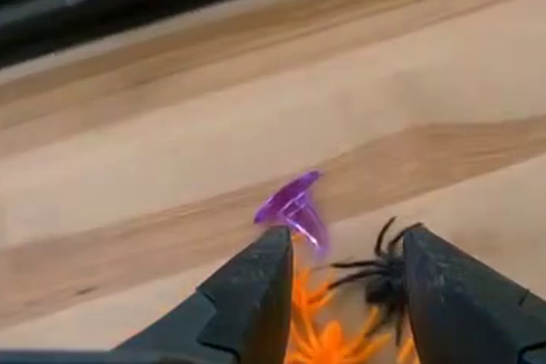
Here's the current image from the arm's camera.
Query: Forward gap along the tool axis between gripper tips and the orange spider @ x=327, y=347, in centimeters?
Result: Around 1.7 cm.
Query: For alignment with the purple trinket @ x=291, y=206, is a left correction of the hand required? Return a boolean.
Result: True
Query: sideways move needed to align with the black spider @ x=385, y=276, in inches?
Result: 0.5 in to the right.
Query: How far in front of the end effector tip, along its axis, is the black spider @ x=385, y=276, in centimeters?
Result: Around 3.1 cm.
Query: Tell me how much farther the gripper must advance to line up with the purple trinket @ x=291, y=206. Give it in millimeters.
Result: Around 46 mm.
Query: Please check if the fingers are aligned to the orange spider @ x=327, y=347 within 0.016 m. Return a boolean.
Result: False
